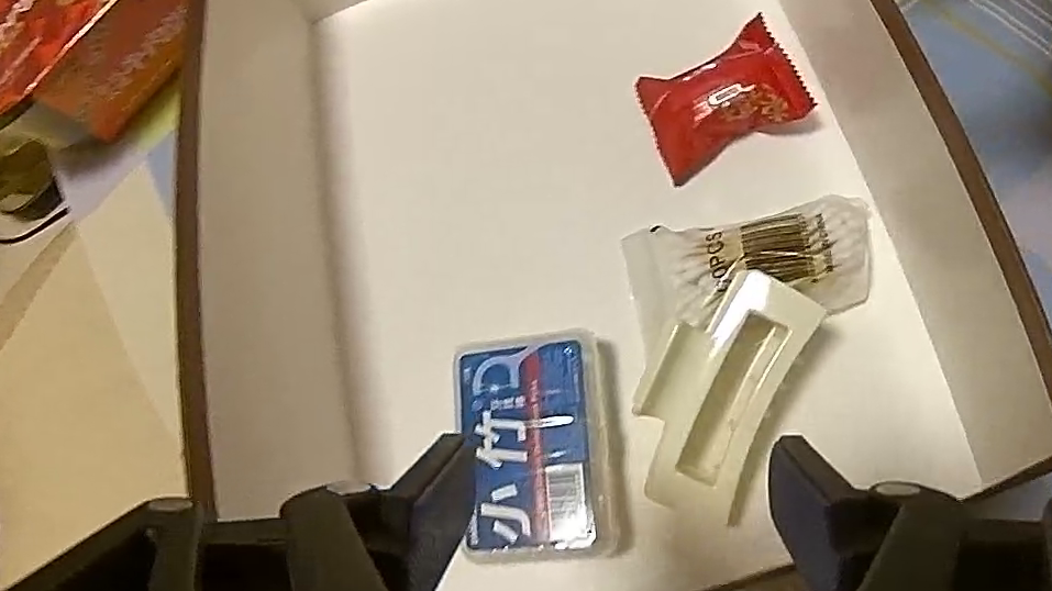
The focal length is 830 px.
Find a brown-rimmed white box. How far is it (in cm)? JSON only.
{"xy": [960, 168], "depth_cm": 20.9}
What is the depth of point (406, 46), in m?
0.40
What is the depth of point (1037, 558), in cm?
8.4
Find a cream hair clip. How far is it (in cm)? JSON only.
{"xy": [729, 393], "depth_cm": 27.6}
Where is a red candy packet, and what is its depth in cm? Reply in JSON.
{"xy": [726, 99], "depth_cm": 32.3}
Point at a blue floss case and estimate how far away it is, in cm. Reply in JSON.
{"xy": [539, 448], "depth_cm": 28.4}
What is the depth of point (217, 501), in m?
0.22
